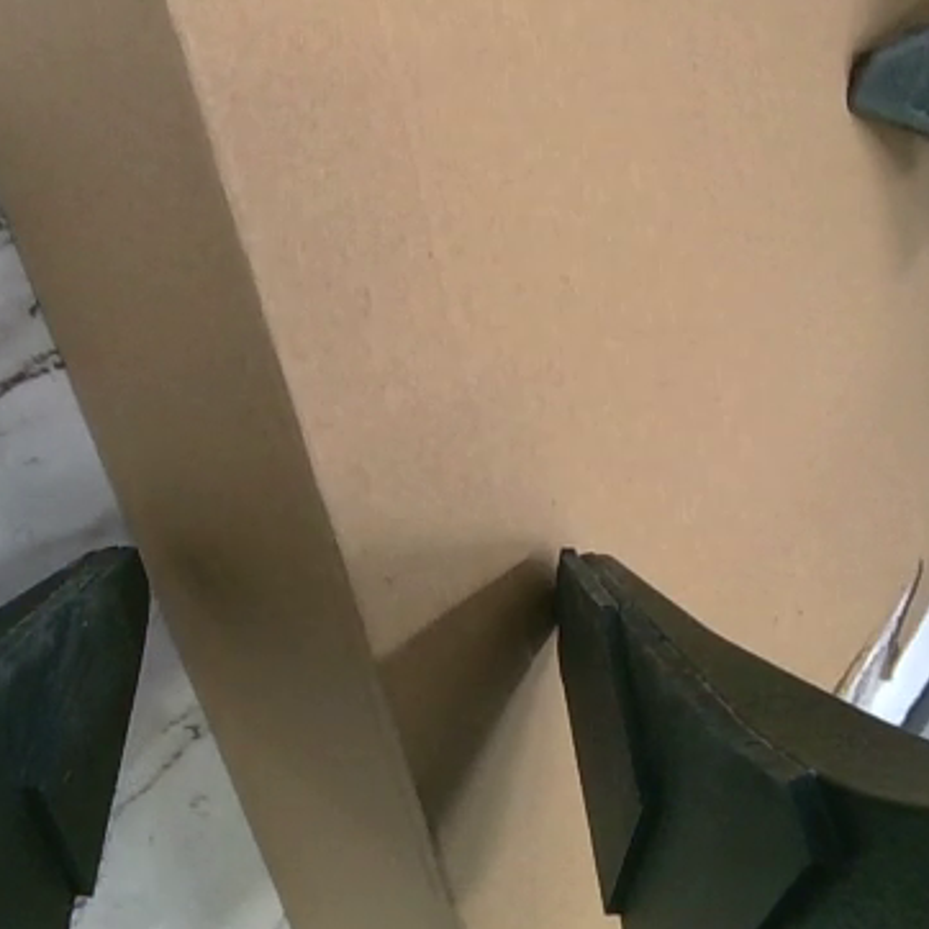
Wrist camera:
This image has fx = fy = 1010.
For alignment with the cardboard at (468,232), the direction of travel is right.
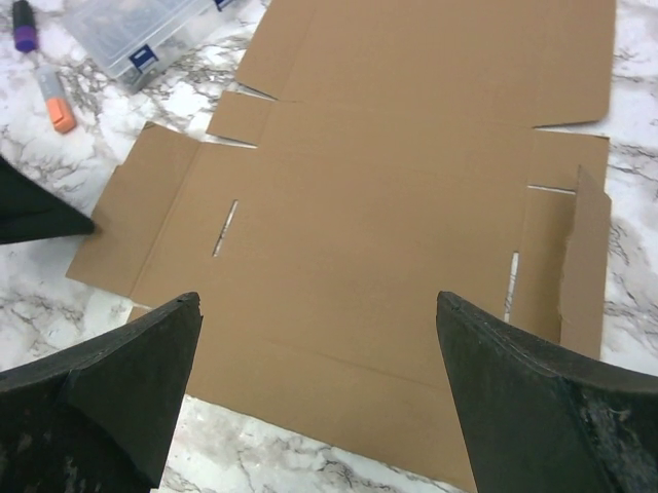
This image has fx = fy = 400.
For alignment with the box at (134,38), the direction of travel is left.
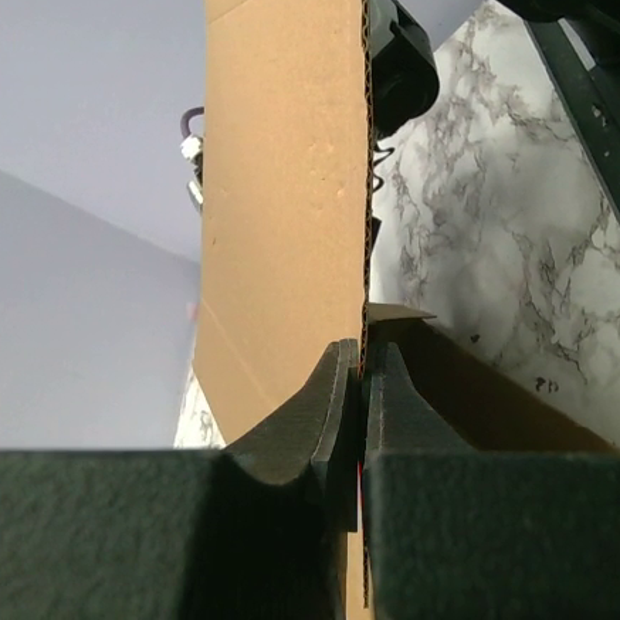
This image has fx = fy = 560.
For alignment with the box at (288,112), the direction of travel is left.
